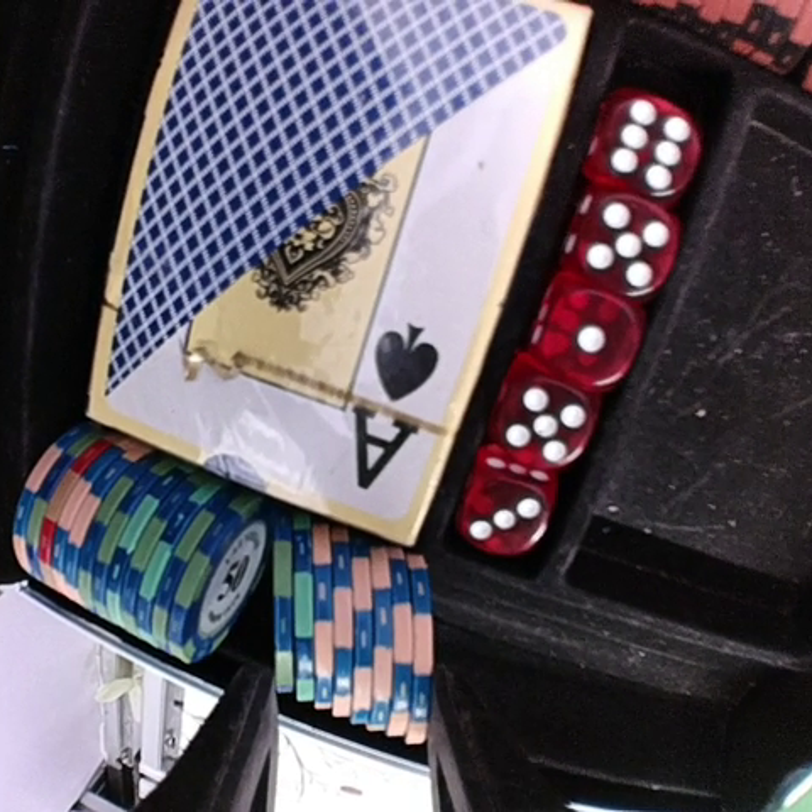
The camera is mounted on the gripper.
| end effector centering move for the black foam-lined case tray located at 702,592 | Right by 0.08 metres, up by 0.00 metres |
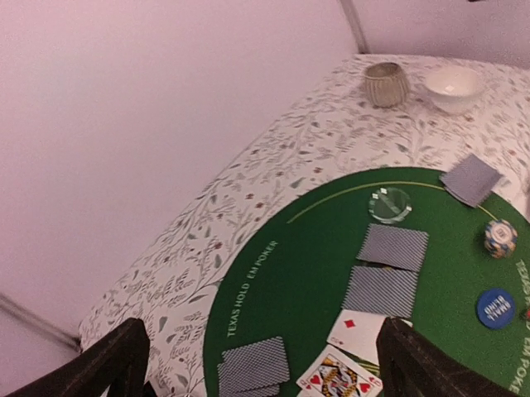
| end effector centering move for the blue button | Right by 0.26 metres, down by 0.12 metres |
